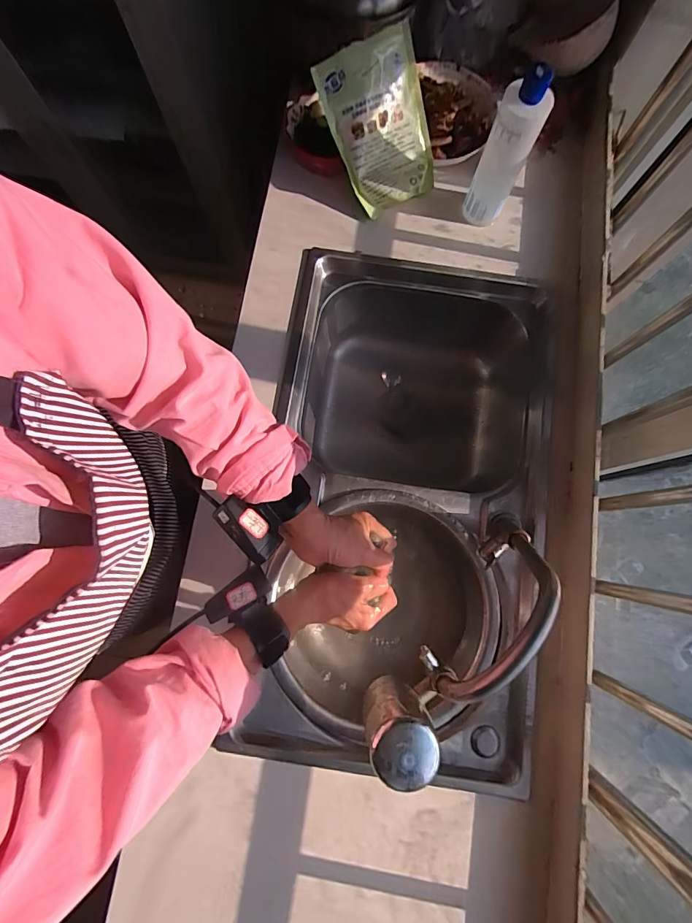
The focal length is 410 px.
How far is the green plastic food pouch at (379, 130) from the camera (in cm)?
61.7
